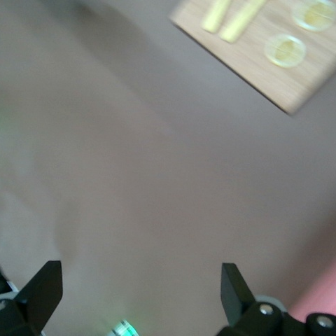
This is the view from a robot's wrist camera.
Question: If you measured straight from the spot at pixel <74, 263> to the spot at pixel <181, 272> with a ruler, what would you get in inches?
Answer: 12.2 inches

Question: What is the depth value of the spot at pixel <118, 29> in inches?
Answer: 26.5 inches

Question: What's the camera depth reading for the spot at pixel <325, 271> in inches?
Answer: 20.4 inches

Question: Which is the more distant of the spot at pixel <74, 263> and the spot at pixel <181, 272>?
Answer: the spot at pixel <74, 263>

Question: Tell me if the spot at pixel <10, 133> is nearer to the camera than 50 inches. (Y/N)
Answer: Y

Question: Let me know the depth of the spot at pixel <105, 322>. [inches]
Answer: 27.4 inches

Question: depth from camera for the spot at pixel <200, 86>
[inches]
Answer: 23.7 inches

